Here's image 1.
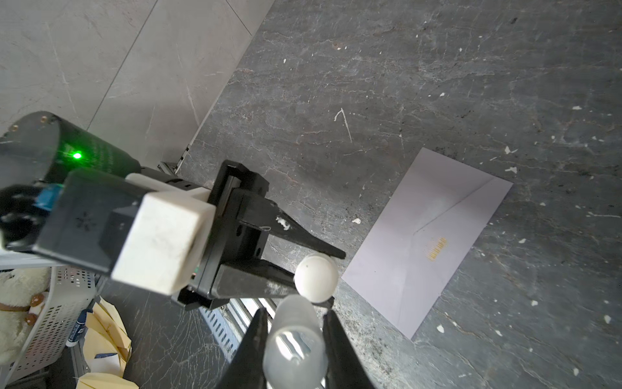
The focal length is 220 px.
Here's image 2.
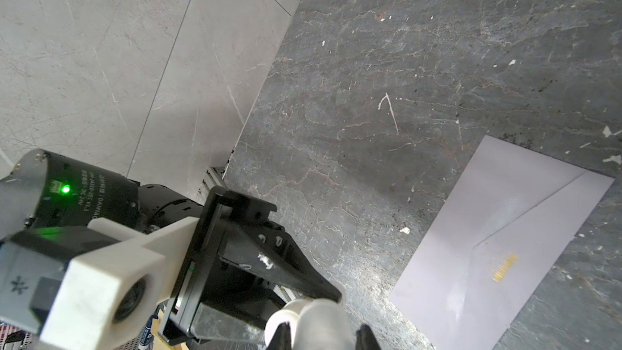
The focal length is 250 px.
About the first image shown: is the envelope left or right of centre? Right
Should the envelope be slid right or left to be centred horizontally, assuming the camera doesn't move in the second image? Left
